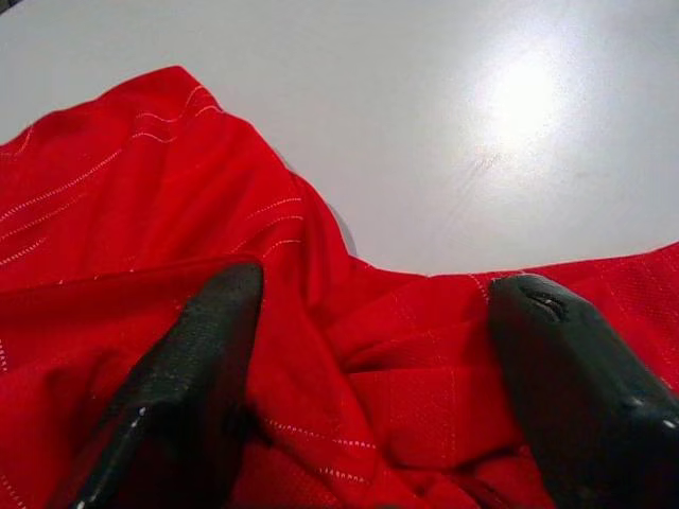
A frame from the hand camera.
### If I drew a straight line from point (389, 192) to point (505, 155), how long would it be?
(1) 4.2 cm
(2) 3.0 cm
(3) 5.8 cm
(1) 4.2 cm

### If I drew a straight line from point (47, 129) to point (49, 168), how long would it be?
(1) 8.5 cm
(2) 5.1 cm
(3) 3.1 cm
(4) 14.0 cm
(3) 3.1 cm

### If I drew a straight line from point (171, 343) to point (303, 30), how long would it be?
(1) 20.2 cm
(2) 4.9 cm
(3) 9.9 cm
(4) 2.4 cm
(1) 20.2 cm

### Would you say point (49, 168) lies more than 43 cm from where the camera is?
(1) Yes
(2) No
(2) No

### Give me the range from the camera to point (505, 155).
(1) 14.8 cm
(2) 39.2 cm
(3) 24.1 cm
(1) 14.8 cm

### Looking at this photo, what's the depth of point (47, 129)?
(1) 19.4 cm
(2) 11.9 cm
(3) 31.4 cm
(1) 19.4 cm

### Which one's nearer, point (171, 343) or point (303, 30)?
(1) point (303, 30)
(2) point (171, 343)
(2) point (171, 343)

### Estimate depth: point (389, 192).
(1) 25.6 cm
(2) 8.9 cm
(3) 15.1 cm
(3) 15.1 cm

